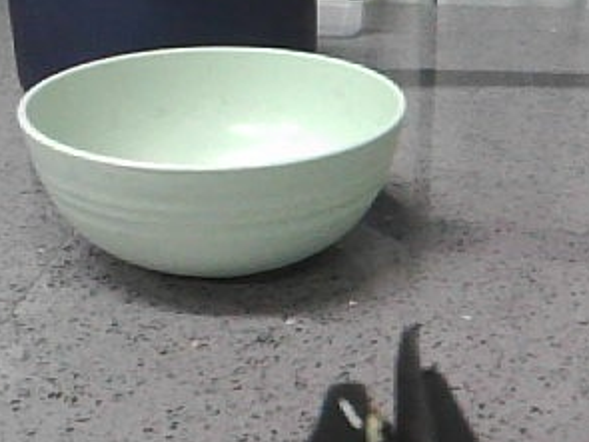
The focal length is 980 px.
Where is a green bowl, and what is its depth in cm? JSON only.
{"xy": [224, 179], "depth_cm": 29.0}
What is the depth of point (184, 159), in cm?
40.1
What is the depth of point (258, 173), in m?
0.291
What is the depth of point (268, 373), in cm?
29.1
